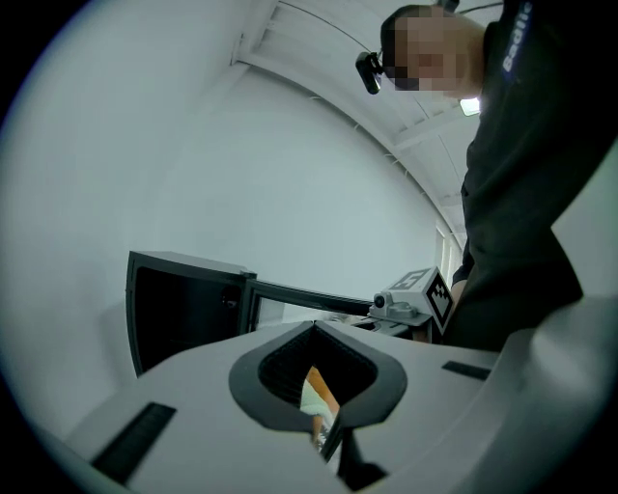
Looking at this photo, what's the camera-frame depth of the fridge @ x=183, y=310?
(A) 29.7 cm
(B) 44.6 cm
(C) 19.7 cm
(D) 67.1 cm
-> B
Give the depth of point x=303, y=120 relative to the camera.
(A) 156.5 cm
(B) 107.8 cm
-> B
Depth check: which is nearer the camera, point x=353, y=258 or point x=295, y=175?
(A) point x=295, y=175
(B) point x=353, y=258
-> A
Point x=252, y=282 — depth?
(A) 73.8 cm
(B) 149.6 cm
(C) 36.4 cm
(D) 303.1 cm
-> C
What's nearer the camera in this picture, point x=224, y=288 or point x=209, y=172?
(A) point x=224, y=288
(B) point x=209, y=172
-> A
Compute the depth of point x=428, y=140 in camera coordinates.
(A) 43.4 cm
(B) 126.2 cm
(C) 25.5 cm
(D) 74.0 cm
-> B
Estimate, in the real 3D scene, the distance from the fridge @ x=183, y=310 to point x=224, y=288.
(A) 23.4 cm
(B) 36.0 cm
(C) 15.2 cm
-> A
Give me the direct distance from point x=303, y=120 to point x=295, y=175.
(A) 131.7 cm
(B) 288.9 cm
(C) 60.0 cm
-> C
